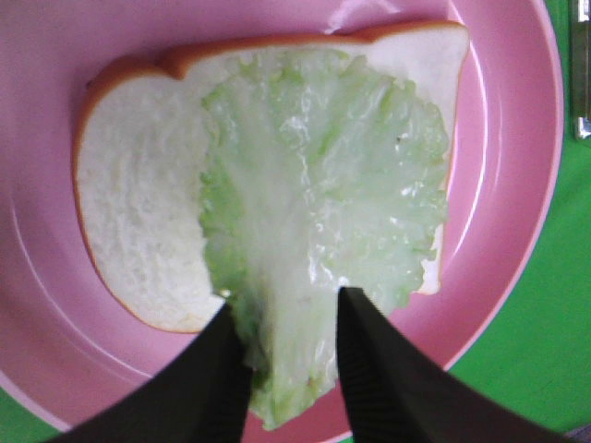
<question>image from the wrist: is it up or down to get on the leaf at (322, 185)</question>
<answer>up</answer>
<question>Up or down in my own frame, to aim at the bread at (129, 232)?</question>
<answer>up</answer>
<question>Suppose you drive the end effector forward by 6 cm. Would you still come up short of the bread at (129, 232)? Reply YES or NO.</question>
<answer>NO</answer>
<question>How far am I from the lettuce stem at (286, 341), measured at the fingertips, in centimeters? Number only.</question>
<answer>1.7</answer>
